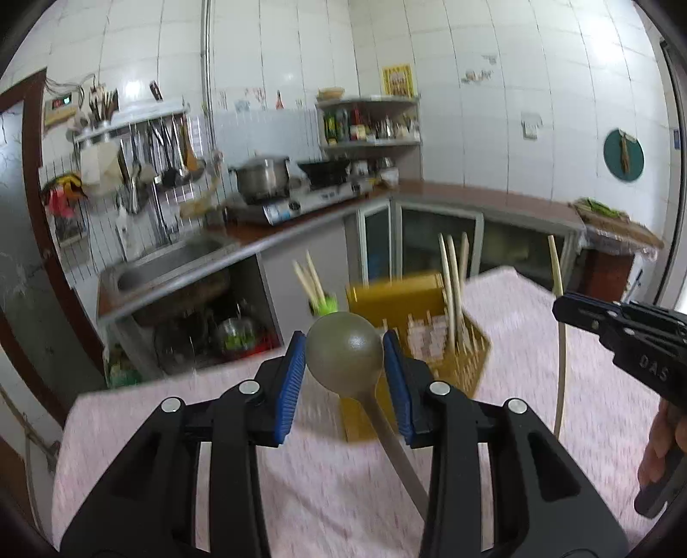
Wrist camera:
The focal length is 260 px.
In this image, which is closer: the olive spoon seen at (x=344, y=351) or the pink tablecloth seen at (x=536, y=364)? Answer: olive spoon
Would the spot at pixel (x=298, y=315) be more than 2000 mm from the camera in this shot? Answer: nope
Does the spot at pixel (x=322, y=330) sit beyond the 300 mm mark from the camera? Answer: nope
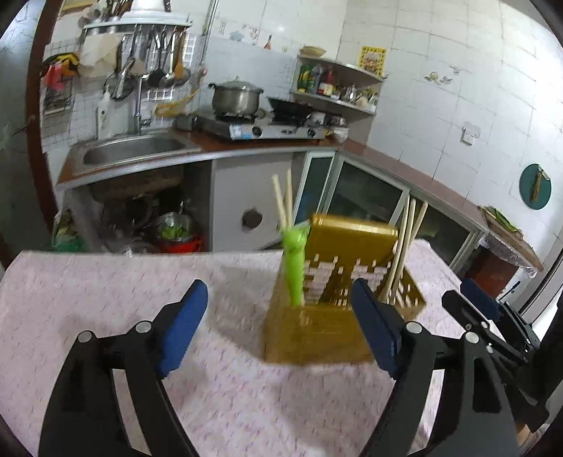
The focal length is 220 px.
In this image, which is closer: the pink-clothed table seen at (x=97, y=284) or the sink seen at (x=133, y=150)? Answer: pink-clothed table
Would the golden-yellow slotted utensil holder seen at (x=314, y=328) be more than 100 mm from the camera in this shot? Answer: yep
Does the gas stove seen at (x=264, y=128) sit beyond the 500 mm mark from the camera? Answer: yep
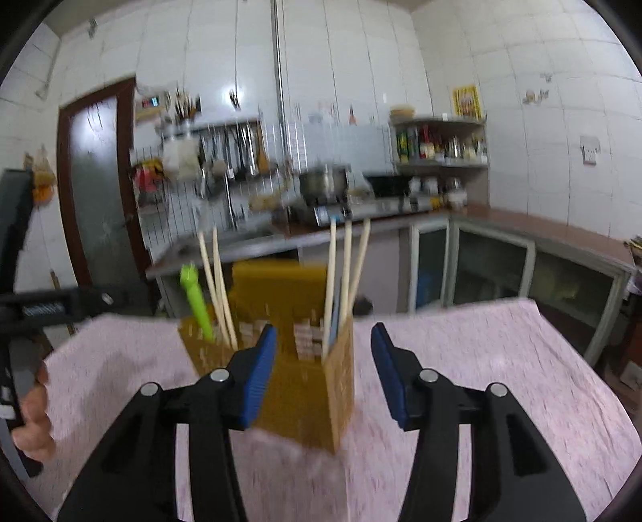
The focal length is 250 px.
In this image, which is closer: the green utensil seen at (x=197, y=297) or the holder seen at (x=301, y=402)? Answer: holder
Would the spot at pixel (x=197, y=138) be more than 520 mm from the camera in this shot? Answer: yep
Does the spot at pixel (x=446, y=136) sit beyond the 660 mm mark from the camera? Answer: yep
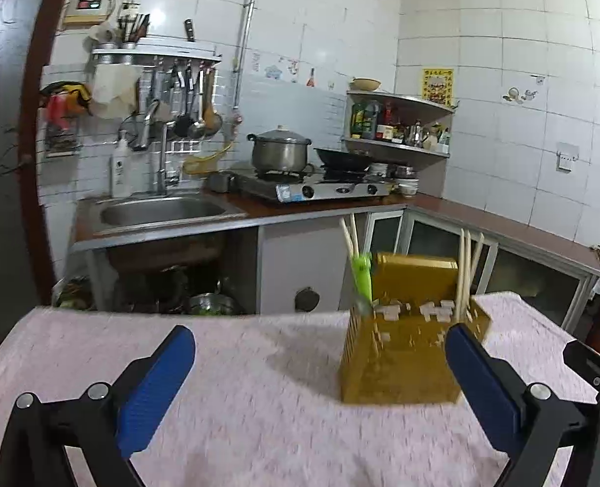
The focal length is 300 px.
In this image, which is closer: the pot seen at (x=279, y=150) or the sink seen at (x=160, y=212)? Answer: sink
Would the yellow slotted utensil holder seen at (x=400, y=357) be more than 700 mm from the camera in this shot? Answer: nope
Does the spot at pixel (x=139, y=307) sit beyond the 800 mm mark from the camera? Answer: yep
